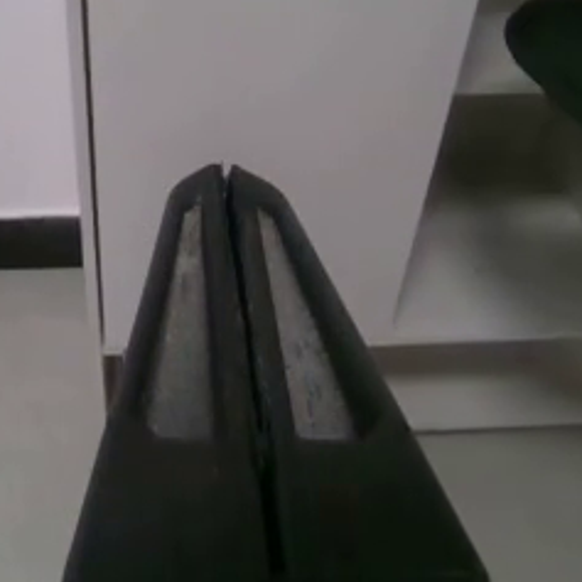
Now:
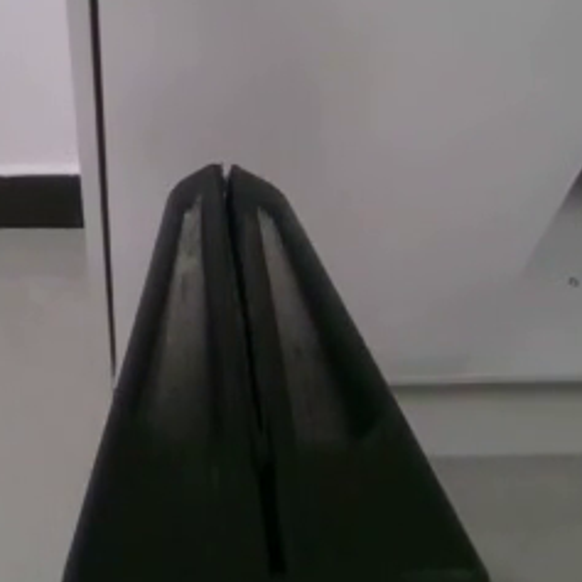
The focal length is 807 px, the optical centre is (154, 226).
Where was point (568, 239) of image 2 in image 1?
[466, 238]
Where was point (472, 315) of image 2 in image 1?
[382, 272]
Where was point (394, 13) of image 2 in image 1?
[285, 14]
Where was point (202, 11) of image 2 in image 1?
[158, 14]
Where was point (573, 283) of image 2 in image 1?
[472, 269]
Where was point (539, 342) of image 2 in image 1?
[446, 313]
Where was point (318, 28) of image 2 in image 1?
[236, 25]
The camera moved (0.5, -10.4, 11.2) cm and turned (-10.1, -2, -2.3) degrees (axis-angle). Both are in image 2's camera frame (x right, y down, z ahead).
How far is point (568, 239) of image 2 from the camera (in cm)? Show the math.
Same point in image 1: (466, 238)
Lens distortion: small
Corrected for the turn = (466, 238) rotated by (10.1, 2, 2.3) degrees = (505, 107)
Shift in y = 107 − 239 = -132 px
Pixels from centre = 107 − 226 = -119 px
Depth = (focal length × move down − pixels from centre × move ahead) ÷ shift = (807 × (-10.4) − (-119) × 11.2) ÷ (-132) = (-8392.8 − (-1332.8)) ÷ (-132) = -7060 ÷ (-132) = 53.5 cm
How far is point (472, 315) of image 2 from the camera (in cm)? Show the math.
Same point in image 1: (382, 272)
Lens distortion: small
Corrected for the turn = (382, 272) rotated by (10.1, 2, 2.3) degrees = (415, 139)
Shift in y = 139 − 315 = -176 px
Pixels from centre = 139 − 226 = -87 px
Depth = (focal length × move down − pixels from centre × move ahead) ÷ shift = (807 × (-10.4) − (-87) × 11.2) ÷ (-176) = (-8392.8 − (-974.4)) ÷ (-176) = -7418.4 ÷ (-176) = 42.1 cm
